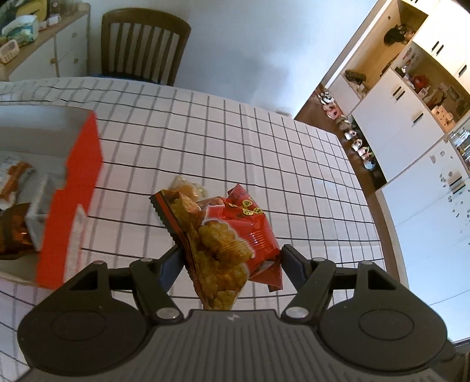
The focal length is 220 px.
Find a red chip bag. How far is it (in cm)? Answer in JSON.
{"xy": [226, 236], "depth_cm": 12.2}
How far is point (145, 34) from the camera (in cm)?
71.9
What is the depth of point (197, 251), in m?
0.121
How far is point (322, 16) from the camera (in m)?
0.695
